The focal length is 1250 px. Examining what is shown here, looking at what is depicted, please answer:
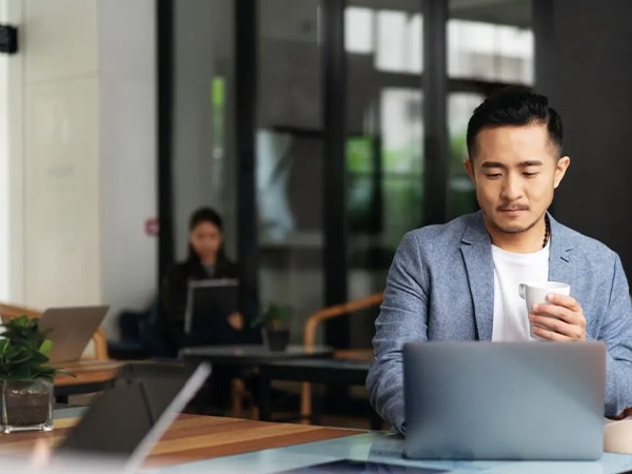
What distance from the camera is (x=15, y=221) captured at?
4681mm

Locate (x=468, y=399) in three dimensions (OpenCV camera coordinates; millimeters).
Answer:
(221, 236, 1820)

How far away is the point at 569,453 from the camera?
1814 millimetres

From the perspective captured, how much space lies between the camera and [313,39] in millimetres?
6953

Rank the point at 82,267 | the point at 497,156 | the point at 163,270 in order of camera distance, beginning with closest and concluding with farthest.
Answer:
the point at 497,156
the point at 82,267
the point at 163,270

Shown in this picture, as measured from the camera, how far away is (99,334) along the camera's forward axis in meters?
5.06

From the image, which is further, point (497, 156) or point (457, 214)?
point (457, 214)

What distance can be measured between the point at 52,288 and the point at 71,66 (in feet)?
2.96

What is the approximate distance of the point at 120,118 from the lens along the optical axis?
553 centimetres

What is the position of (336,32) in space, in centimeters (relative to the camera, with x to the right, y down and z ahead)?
(11, -112, 686)

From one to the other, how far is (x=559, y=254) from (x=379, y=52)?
14.0 feet

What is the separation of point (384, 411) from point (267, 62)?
501 centimetres

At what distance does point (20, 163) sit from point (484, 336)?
8.55 feet

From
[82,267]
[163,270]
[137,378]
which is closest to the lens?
[137,378]

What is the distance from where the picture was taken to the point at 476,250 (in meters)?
2.60

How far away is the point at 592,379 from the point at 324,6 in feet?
17.5

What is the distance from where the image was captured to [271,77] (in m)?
7.14

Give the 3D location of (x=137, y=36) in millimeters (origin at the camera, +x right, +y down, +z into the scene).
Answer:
(-808, -908, 5673)

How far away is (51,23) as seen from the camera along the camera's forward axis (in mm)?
4903

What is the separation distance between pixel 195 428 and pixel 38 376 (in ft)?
1.09

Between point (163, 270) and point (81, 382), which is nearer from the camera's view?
point (81, 382)

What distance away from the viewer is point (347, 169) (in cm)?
689
